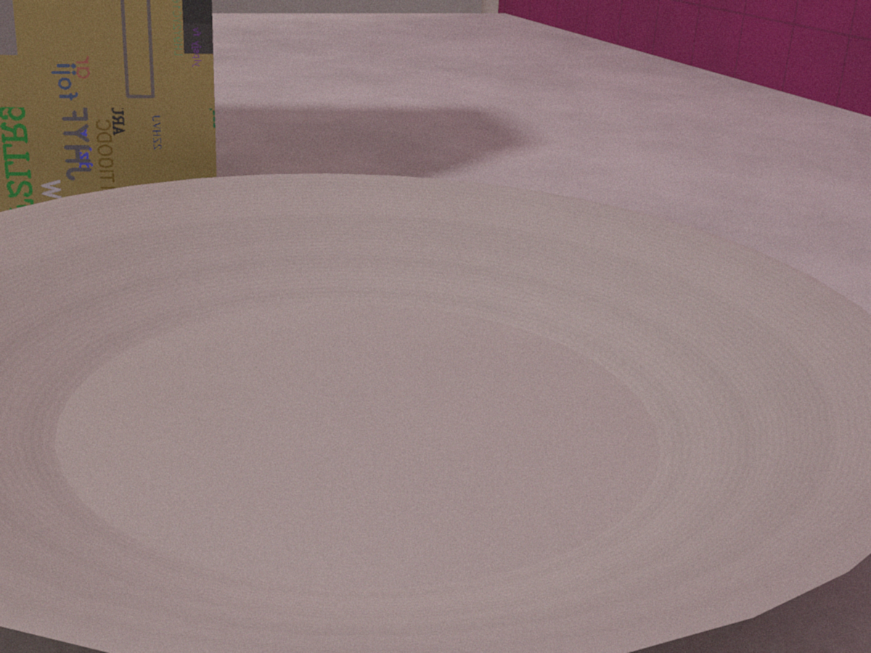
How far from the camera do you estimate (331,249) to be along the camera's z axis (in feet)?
0.858

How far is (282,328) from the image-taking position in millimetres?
234

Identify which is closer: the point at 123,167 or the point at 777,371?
the point at 777,371

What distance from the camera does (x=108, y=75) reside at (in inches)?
10.72

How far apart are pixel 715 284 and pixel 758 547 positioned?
3.94 inches

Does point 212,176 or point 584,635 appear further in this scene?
point 212,176

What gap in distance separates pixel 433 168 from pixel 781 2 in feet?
0.904

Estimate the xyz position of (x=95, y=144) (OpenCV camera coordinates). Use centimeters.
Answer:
(-8.7, -4.6, 27.8)

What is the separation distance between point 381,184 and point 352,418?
9.4cm

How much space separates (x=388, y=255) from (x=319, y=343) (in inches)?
1.64

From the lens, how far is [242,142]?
40.5cm

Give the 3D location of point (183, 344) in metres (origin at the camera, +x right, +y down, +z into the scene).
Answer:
(-0.052, 0.004, 0.224)

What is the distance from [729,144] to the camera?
44.4 centimetres

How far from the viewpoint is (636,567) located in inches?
5.85

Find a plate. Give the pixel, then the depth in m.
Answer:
(413, 421), 0.198 m

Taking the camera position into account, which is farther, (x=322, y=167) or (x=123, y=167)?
(x=322, y=167)

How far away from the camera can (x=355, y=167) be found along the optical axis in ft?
1.247

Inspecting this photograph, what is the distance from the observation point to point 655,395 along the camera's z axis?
0.690 feet
